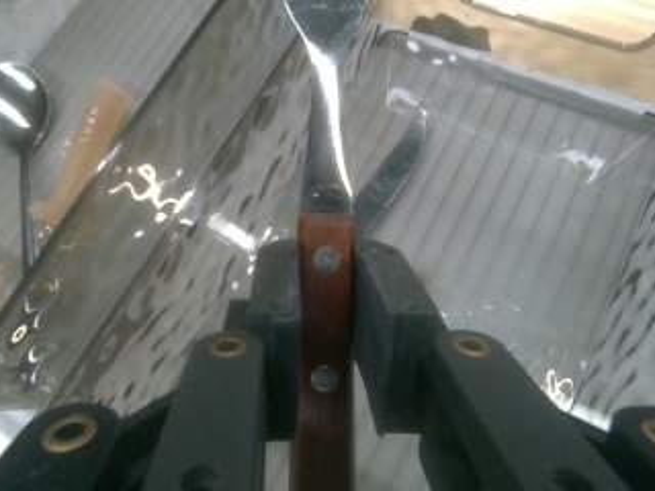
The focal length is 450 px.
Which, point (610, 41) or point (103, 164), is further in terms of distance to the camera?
point (610, 41)

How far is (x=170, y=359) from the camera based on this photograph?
0.585 feet

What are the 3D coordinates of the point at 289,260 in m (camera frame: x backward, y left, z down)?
(-0.086, 0.008, 0.003)

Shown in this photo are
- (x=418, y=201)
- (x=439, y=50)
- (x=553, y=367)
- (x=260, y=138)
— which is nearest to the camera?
(x=260, y=138)

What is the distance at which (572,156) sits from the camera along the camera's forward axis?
224 millimetres

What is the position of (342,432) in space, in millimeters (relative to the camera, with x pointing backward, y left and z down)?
(-86, -3, 36)

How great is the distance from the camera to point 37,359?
15.0 cm

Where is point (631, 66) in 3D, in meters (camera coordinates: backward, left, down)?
(-0.212, -0.135, -0.080)

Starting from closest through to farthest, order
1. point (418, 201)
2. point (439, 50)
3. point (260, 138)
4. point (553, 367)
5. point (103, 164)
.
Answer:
point (103, 164) < point (260, 138) < point (553, 367) < point (418, 201) < point (439, 50)

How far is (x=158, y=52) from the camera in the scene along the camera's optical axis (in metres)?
0.253

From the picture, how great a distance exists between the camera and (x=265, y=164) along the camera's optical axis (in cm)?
18.0

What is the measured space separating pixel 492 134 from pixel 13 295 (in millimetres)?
217

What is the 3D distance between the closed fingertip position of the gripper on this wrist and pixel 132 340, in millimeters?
75

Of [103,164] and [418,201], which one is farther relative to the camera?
[418,201]

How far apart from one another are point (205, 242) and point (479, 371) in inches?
4.67

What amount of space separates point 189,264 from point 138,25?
0.188 meters

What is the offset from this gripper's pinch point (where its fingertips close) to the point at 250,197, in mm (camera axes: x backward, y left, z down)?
(-68, 30, -26)

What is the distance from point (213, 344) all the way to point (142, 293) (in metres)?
0.082

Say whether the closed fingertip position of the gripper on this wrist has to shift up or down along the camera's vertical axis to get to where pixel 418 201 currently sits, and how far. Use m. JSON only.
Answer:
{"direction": "up", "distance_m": 0.028}

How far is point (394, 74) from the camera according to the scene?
242 mm

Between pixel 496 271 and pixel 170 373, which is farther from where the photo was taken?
pixel 496 271

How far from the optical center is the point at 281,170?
0.199 m

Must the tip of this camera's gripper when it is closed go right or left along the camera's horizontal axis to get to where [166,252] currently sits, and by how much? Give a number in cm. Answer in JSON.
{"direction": "left", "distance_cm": 5.0}

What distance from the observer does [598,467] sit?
4.9cm

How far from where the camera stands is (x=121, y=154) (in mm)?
147

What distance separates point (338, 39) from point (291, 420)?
7.2 cm
